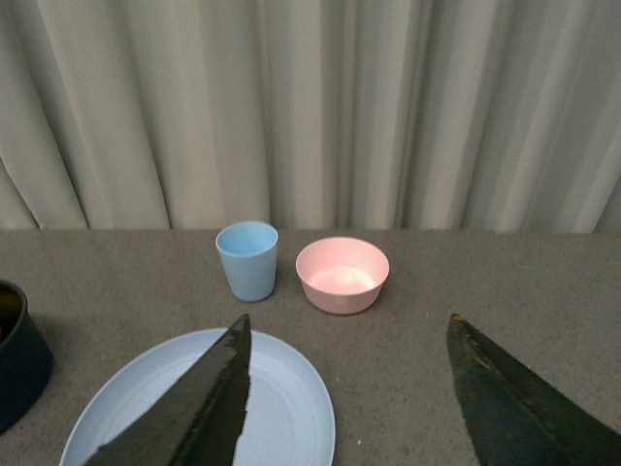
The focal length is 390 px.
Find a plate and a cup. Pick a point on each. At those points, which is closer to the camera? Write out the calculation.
Plate: pixel (281, 408), depth ≈ 36.6 cm
Cup: pixel (247, 260), depth ≈ 45.6 cm
Compare the depths: 36.6 < 45.6
Closer to the camera: plate
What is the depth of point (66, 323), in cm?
47.5
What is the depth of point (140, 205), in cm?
63.4
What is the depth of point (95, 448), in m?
0.330
